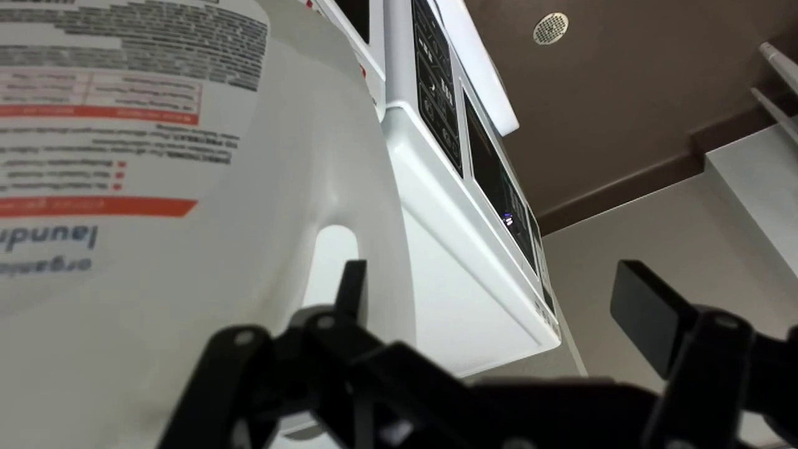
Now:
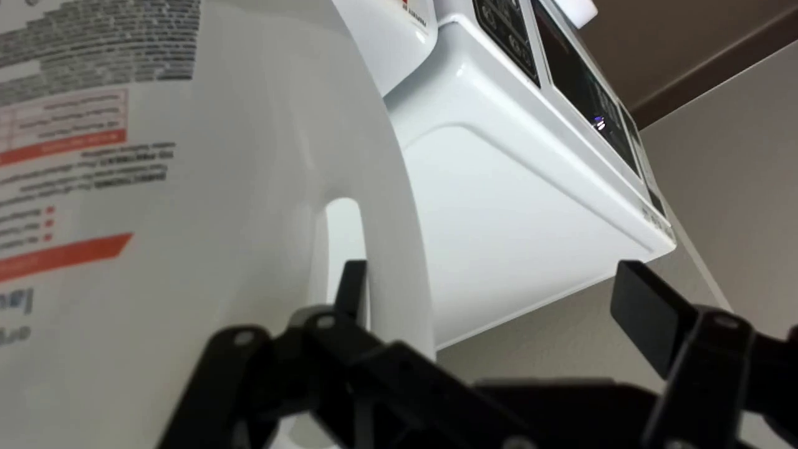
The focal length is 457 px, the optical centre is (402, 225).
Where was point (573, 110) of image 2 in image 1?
[488, 204]
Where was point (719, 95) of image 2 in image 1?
[609, 218]
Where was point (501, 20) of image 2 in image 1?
[438, 115]
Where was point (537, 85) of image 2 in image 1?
[460, 175]
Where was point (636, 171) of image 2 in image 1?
[534, 269]
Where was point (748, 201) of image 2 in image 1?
hidden
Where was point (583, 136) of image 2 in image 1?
[494, 229]
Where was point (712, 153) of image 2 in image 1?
[600, 267]
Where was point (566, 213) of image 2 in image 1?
[470, 295]
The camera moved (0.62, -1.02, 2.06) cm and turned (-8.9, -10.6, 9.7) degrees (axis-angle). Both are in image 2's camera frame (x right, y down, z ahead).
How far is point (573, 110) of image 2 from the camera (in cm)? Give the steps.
Match in image 1: (488, 204)
Lens distortion: small
With the camera's turn undone = (488, 204) rotated by (8.9, 10.6, -9.7) degrees = (571, 106)
Shift in y = 106 - 110 = -4 px, too small to triangulate
Estimated depth ≈ 47.3 cm
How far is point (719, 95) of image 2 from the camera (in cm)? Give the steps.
Match in image 1: (609, 218)
Lens distortion: small
With the camera's turn undone = (609, 218) rotated by (8.9, 10.6, -9.7) degrees = (716, 94)
Shift in x = 716 - 719 = -3 px, too small to triangulate
Estimated depth ≈ 229.8 cm
